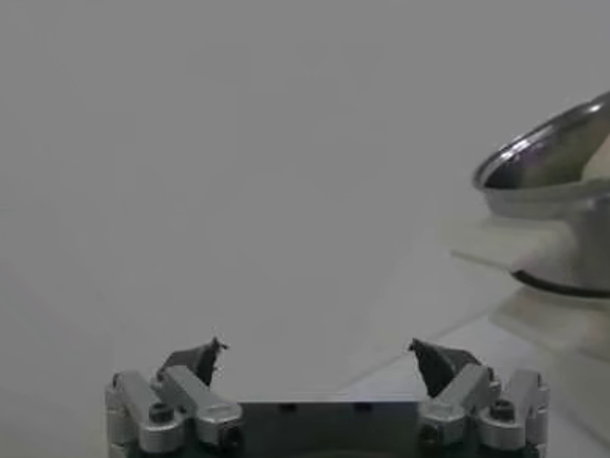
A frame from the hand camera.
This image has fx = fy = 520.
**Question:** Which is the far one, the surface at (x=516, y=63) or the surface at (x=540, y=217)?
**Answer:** That would be the surface at (x=516, y=63).

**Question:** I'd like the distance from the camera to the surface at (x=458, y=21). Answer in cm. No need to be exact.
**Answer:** Roughly 63 centimetres from the viewpoint.

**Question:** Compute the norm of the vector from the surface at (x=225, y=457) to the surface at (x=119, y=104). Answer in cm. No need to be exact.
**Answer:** They're about 53 centimetres apart.

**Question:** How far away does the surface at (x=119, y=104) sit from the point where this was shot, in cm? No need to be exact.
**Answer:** 59 centimetres or so.

